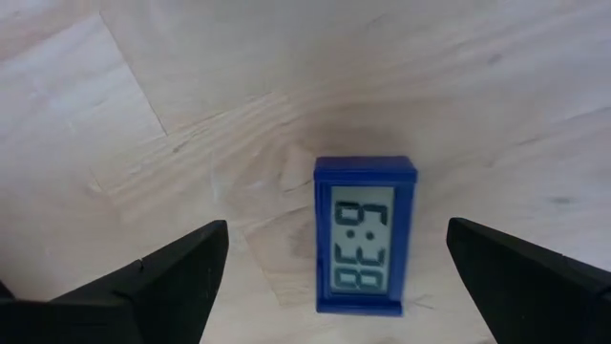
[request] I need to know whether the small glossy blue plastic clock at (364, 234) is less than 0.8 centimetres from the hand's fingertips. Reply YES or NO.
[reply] NO.
